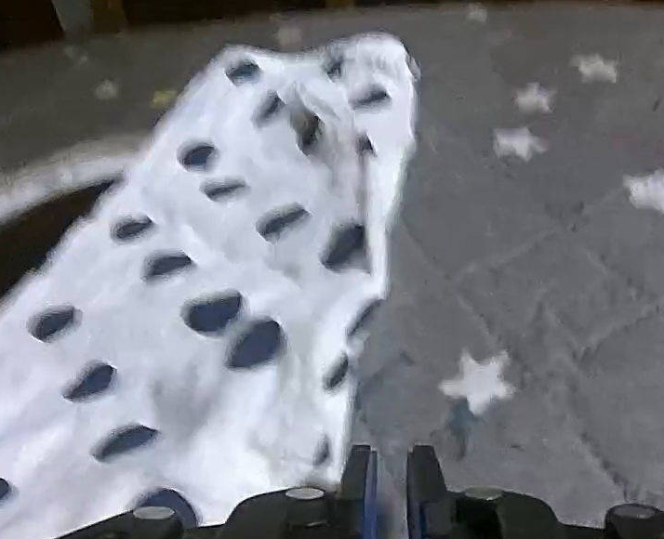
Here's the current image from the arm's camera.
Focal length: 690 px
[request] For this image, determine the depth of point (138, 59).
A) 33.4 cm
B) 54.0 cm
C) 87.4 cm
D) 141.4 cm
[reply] B)
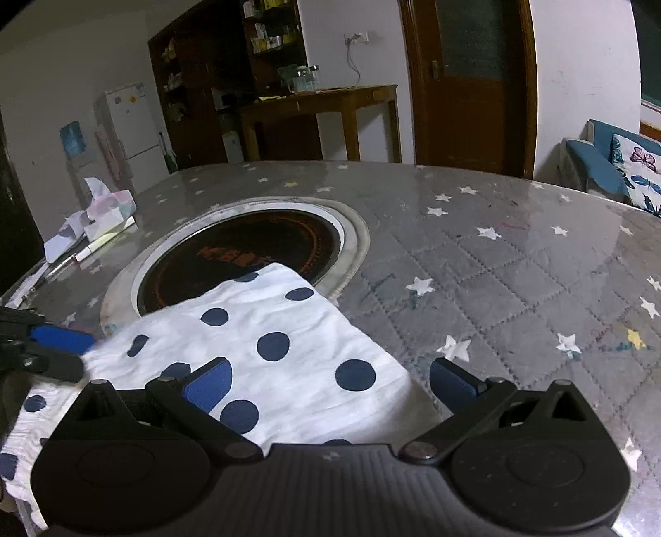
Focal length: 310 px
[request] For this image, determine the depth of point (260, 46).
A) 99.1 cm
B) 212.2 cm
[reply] B)
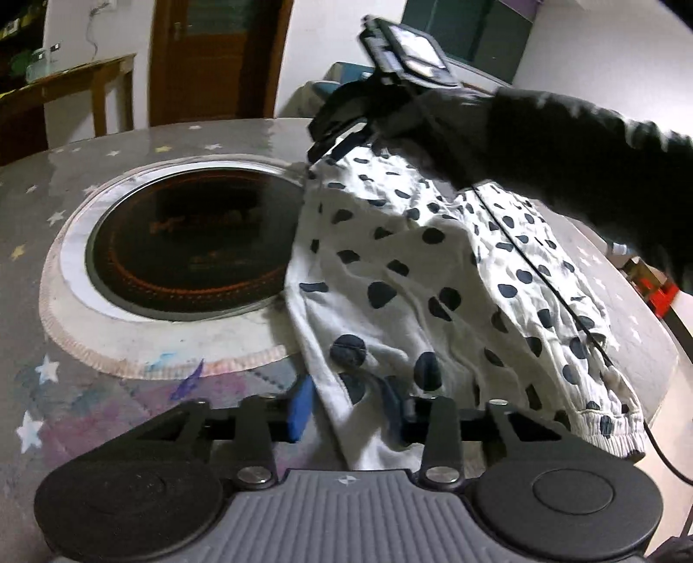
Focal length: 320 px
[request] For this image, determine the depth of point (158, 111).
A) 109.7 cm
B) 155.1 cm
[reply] B)
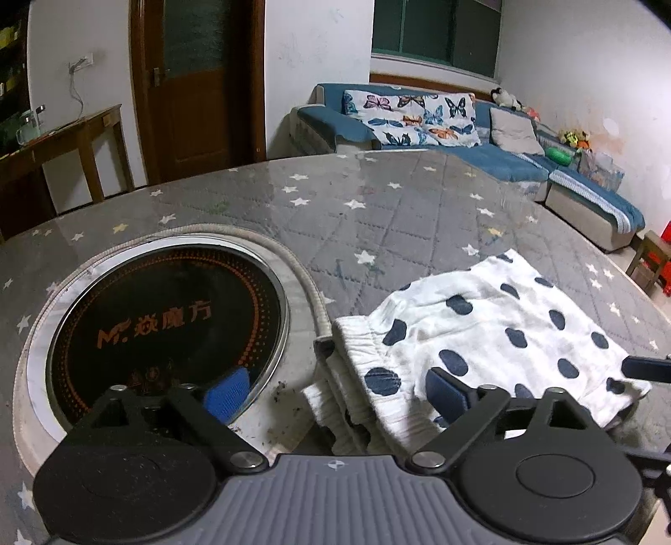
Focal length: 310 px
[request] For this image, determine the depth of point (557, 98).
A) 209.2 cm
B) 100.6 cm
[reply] A)
